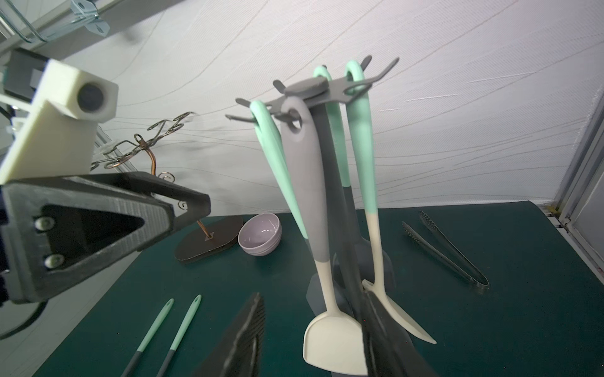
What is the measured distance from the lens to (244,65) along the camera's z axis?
1.485 feet

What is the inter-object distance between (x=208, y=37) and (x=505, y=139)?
0.63 metres

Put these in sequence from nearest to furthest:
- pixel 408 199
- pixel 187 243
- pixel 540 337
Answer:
pixel 540 337, pixel 408 199, pixel 187 243

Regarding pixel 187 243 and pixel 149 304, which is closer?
pixel 149 304

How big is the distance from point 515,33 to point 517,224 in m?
0.35

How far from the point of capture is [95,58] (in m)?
0.52

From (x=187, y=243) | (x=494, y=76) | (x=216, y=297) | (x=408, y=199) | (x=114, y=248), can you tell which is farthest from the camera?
(x=187, y=243)

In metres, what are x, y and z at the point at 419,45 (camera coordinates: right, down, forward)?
(0.194, -0.226, 0.372)

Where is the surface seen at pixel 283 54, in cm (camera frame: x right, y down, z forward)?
(-5.0, -24.2, 42.5)

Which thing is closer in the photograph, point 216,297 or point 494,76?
point 494,76

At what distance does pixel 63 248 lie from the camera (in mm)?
130

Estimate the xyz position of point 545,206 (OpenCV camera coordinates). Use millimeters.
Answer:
(523, 47, 466)

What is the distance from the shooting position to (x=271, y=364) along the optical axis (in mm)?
381

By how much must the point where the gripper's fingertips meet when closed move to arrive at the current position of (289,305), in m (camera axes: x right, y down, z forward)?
(-0.042, 0.194, 0.360)

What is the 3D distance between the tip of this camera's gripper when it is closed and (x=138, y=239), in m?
0.12

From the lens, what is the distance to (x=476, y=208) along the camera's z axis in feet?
1.70

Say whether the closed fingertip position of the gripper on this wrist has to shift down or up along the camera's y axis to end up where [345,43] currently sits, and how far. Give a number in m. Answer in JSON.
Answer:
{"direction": "up", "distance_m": 0.293}

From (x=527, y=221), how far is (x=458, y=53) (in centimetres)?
37.2

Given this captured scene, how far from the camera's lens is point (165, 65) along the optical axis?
48.8 cm

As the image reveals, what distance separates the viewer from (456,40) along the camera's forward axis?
355 millimetres

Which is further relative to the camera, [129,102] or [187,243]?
[187,243]

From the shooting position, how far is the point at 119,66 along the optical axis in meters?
0.52

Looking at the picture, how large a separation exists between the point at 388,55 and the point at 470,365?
0.49 metres

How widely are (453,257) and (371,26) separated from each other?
0.45 m

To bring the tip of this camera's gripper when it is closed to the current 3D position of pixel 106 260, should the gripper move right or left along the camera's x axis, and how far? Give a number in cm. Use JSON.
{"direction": "left", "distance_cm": 12.5}

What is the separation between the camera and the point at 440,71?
387mm

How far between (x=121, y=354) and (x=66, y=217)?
0.54 meters
